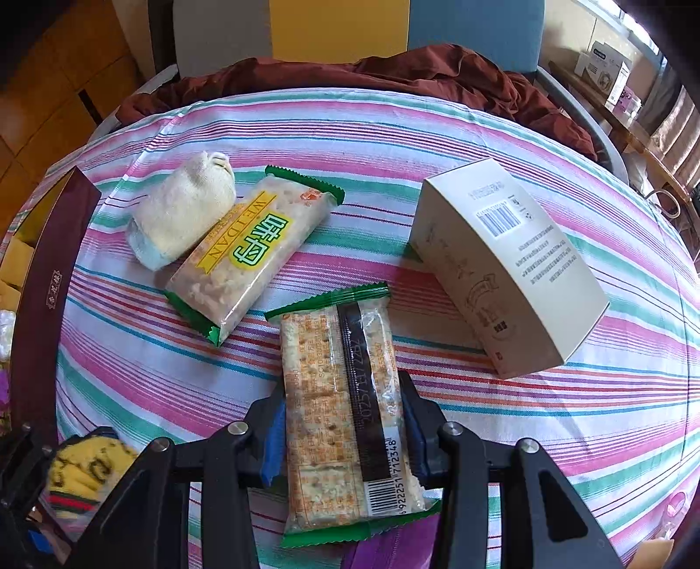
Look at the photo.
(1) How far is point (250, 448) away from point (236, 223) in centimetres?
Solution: 11.3 cm.
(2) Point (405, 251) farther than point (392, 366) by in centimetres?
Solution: 4.3 cm.
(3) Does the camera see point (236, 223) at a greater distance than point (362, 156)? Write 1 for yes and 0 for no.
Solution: 0
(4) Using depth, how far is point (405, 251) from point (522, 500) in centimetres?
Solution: 13.1 cm.
